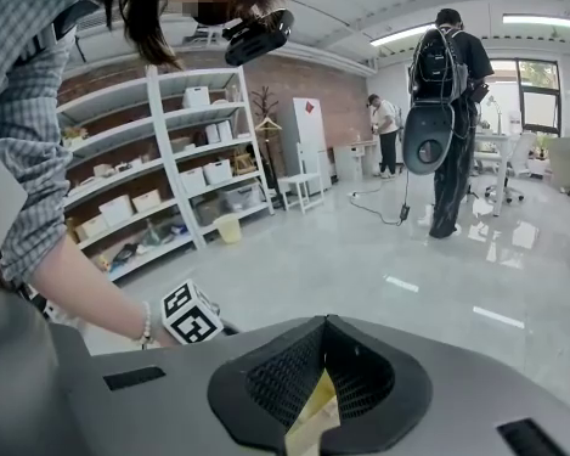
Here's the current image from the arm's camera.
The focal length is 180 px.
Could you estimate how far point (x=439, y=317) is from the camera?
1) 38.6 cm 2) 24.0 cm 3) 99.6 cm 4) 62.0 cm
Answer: 4) 62.0 cm
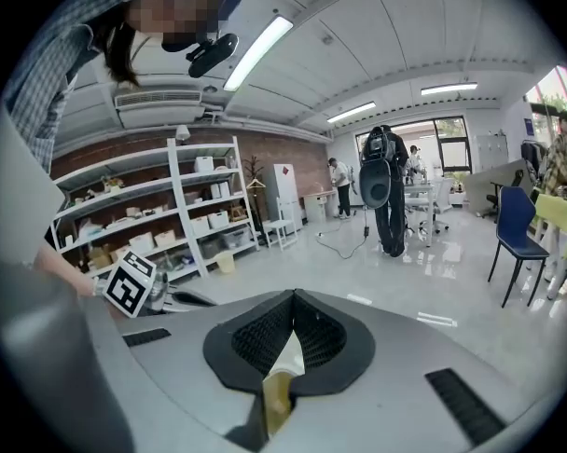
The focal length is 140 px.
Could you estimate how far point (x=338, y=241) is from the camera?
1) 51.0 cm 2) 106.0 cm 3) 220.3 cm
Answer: 3) 220.3 cm
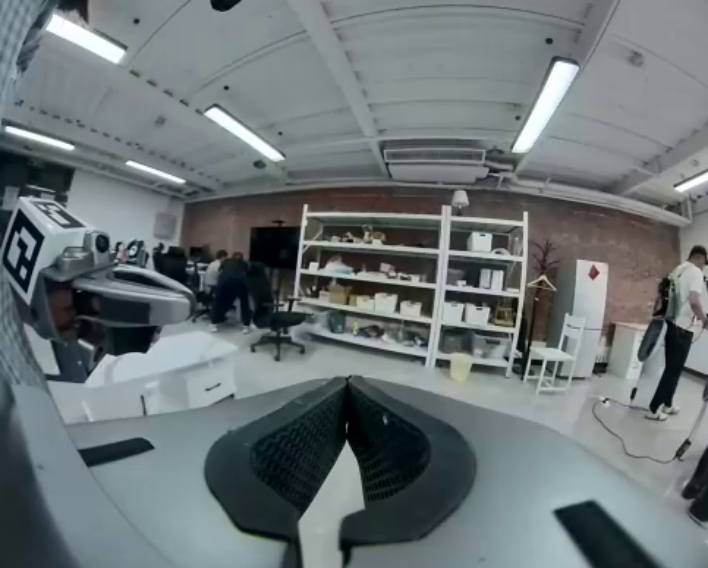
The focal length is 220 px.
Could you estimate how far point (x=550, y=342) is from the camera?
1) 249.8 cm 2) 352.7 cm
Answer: 1) 249.8 cm
